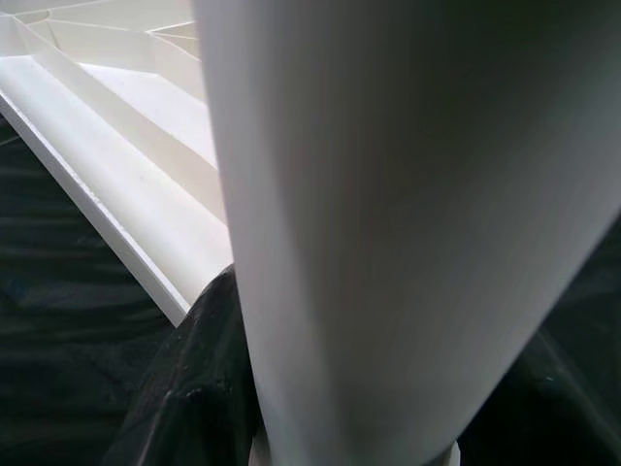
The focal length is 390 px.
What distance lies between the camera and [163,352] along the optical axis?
6.1cm

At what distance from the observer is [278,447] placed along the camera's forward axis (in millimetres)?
65

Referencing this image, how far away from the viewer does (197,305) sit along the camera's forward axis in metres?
0.07

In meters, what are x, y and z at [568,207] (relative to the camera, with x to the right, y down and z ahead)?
(0.034, -0.003, 0.052)

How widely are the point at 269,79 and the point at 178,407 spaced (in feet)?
0.15

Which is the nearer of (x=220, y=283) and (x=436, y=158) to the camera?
(x=436, y=158)

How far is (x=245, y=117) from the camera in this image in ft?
0.16

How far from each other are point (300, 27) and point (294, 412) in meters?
0.05

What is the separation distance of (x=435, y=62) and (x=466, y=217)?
20 millimetres

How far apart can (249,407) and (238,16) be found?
0.06 metres

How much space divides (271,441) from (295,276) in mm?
31

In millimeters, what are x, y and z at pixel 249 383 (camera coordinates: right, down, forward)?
(-10, 25, 63)

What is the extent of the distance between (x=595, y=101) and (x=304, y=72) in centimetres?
3.3

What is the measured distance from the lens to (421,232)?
51 millimetres

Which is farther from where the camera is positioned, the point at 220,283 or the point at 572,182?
the point at 220,283

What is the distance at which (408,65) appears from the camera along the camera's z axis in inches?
1.62

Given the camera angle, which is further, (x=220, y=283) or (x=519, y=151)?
(x=220, y=283)

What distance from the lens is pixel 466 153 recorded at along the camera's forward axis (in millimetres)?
45

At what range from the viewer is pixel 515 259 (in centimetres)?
5.5

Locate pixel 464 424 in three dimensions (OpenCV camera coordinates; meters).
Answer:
(0.025, 0.032, 0.063)

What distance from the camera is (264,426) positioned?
0.07 metres
